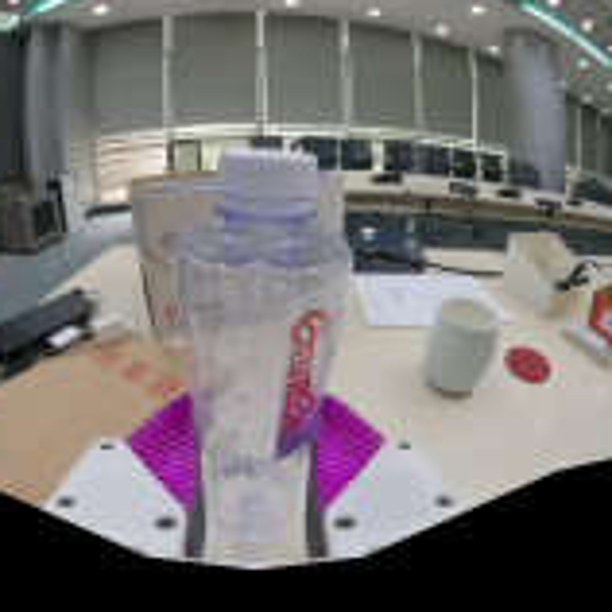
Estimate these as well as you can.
Depth estimate for the white cup at (x=462, y=342), please.
Roughly 0.36 metres.

What's the distance from my viewpoint to pixel (x=5, y=269)?
Roughly 2.50 metres.

please estimate depth for pixel (x=98, y=71)
Roughly 3.45 metres.

How much distance separates the camera from pixel (x=509, y=87)?
Roughly 3.42 metres.

What's the camera depth reading for pixel (x=474, y=106)?
Roughly 5.06 metres.

In this picture, how far from the camera is pixel (x=9, y=280)?
Roughly 2.29 metres.

For this image, is pixel (x=393, y=122) less than 8 metres away from the camera?
Yes.

